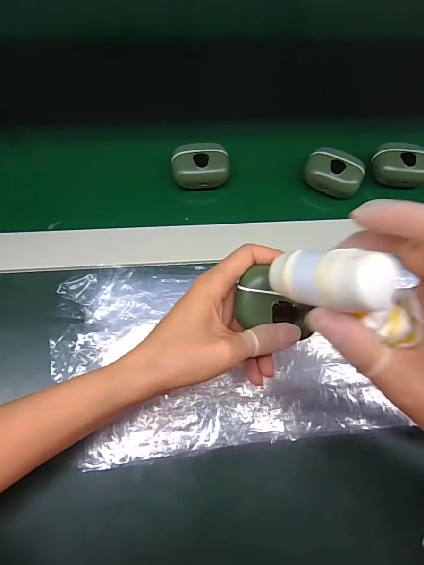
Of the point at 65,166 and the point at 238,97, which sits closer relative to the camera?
the point at 65,166

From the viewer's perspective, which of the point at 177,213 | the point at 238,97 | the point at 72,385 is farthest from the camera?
the point at 177,213

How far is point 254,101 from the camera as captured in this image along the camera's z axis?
0.936 metres

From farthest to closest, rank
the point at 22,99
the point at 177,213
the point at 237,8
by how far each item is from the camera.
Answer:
the point at 177,213 > the point at 237,8 > the point at 22,99

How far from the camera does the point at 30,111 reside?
2.381ft

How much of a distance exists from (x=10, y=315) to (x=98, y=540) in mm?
188

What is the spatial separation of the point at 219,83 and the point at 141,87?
21.2cm

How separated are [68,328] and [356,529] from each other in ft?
0.941

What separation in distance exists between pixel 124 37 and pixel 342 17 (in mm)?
506

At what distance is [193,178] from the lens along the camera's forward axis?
33.9 cm

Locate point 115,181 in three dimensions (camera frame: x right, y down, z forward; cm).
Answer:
(-27.3, -28.8, 93.9)

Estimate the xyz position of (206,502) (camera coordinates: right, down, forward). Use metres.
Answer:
(-0.004, 0.169, 0.252)

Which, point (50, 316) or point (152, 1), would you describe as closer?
point (50, 316)

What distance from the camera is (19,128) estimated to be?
0.721 metres

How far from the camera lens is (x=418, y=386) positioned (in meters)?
0.143

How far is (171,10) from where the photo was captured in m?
0.761

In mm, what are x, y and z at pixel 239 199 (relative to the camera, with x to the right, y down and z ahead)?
(92, -277, 1100)

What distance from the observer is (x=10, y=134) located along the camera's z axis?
709mm

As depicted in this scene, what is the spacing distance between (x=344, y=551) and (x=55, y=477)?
0.748 feet

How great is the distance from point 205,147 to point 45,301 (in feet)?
0.717

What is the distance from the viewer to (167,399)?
26.9 cm

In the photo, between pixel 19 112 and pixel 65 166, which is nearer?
pixel 19 112

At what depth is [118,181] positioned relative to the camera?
0.942m
